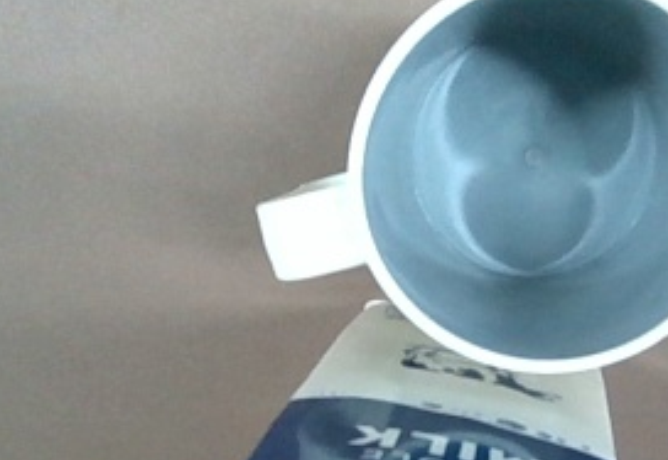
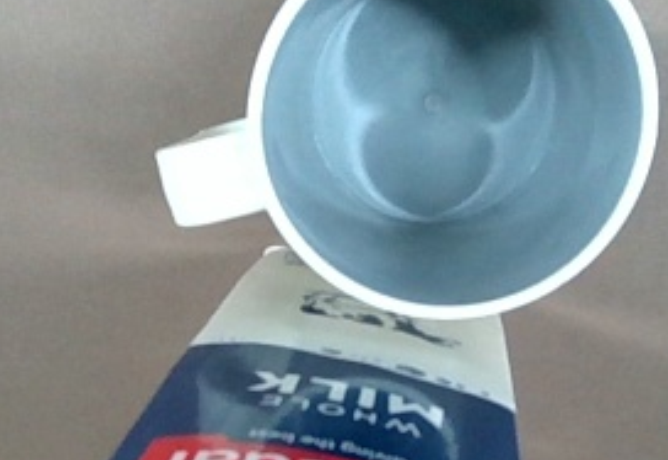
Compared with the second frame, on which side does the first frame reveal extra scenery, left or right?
left

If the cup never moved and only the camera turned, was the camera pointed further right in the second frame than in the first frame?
yes

